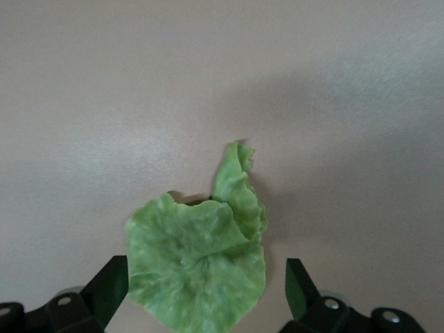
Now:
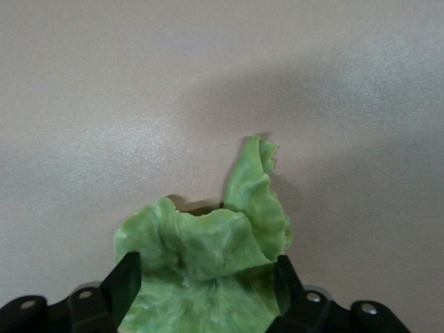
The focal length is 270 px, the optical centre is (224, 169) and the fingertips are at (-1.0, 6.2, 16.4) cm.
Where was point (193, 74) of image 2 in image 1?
[186, 94]
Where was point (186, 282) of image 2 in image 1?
[183, 260]
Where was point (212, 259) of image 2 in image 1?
[203, 240]
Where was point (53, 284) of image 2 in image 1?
[77, 267]
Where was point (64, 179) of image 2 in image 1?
[85, 180]
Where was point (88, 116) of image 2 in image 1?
[103, 129]
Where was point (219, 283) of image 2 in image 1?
[210, 260]
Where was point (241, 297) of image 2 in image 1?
[227, 269]
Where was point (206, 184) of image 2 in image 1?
[198, 182]
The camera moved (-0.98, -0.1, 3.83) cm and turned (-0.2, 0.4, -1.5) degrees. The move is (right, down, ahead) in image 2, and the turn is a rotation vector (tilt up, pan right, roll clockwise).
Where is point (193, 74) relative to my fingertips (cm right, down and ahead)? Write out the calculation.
Same point in image 1: (186, 94)
Lens distortion: small
Corrected for the turn = (186, 94) rotated by (0.2, -0.4, 1.5) degrees = (186, 92)
Parallax in y = 92 - 74 = 18 px
Pixels from centre = 92 - 169 = -77 px
Depth = (focal length * move down - pixels from centre * move ahead) / parallax = (270 * (-0.1) - (-77) * 3.83) / 18 = (-27 - (-294.91)) / 18 = 267.91 / 18 = 14.9 cm
Right of the camera = (x - centre x) * depth / focal length = (193 - 224) * 14.9 / 270 = -1.7 cm
Down from the camera = (y - centre y) * depth / focal length = (74 - 169) * 14.9 / 270 = -5.2 cm
From the fingertips = (right, down, depth) - fingertips = (-1.7, -5.2, 14.9) - (-1.0, 6.2, 16.4) = (-0.7, -11.4, -1.5) cm
Between the fingers? no
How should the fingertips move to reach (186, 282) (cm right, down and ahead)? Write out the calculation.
Same point in image 1: (183, 260)
Lens distortion: small
Corrected for the turn = (183, 260) rotated by (0.2, -0.4, 1.5) degrees = (179, 258)
Parallax in y = 258 - 282 = -24 px
Pixels from centre = 258 - 169 = 89 px
Depth = (focal length * move down - pixels from centre * move ahead) / parallax = (270 * (-0.1) - 89 * 3.83) / (-24) = (-27 - 340.87) / (-24) = -367.87 / (-24) = 15.3 cm
Right of the camera = (x - centre x) * depth / focal length = (186 - 224) * 15.3 / 270 = -2.2 cm
Down from the camera = (y - centre y) * depth / focal length = (282 - 169) * 15.3 / 270 = 6.4 cm
From the fingertips = (right, down, depth) - fingertips = (-2.2, 6.4, 15.3) - (-1.0, 6.2, 16.4) = (-1.2, 0.2, -1.1) cm
Between the fingers? yes
